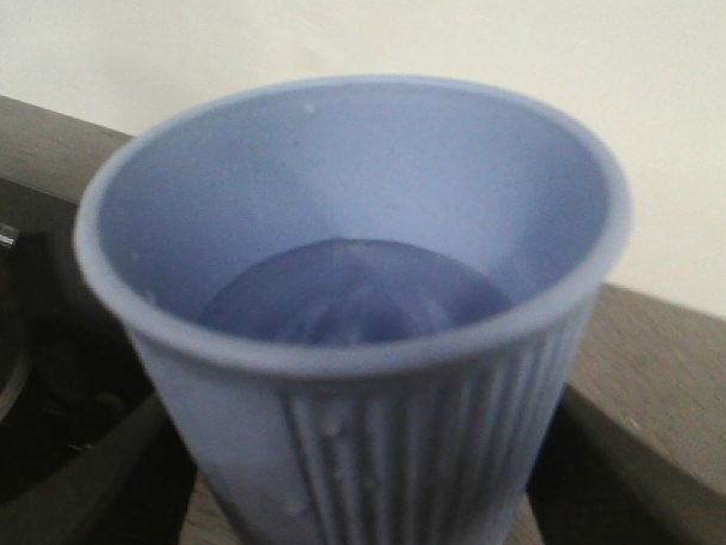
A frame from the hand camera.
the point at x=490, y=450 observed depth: 8.2 centimeters.
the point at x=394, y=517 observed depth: 8.4 centimeters.
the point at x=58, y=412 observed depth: 26.2 centimeters.
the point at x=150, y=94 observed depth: 44.5 centimeters.
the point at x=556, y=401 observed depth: 9.5 centimeters.
